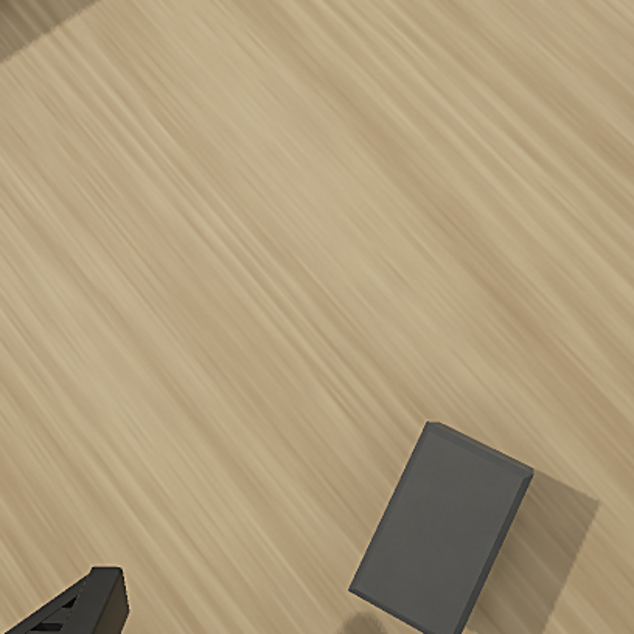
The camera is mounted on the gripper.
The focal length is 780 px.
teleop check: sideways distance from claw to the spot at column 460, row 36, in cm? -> right by 1.5 cm
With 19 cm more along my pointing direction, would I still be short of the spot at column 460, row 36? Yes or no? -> no
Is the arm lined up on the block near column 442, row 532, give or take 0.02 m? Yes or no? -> yes
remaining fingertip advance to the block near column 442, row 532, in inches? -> about 0.8 in
